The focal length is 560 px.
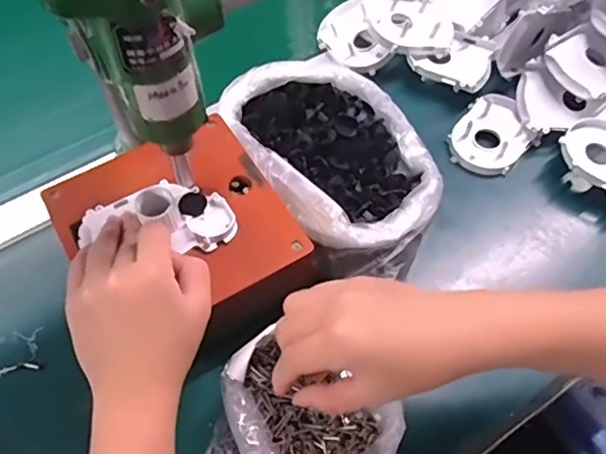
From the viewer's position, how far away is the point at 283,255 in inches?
15.36

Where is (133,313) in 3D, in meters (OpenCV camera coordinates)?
(-0.097, 0.049, 0.321)

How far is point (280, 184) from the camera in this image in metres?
0.442

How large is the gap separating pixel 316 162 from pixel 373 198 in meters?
0.059

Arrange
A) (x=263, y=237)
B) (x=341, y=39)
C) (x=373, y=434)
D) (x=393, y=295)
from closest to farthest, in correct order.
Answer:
(x=393, y=295), (x=373, y=434), (x=263, y=237), (x=341, y=39)

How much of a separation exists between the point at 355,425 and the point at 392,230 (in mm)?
151

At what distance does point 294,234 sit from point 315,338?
0.105m

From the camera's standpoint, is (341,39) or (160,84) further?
(341,39)

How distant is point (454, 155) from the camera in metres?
0.518

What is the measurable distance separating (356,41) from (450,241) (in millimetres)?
236

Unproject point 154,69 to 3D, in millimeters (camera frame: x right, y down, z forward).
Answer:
(-72, -77, 276)

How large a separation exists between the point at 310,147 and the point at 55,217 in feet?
0.708

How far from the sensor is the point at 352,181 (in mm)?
492

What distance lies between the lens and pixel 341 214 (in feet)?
1.380

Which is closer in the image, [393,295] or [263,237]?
[393,295]

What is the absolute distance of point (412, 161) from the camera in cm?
50.1

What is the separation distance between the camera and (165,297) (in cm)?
33.0

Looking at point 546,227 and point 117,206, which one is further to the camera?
point 546,227

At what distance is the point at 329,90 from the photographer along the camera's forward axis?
519mm

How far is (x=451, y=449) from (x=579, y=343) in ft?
0.462

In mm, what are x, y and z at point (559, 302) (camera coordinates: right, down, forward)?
(148, 44, 325)

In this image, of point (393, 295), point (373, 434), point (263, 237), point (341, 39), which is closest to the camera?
point (393, 295)

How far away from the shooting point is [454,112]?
55.8cm
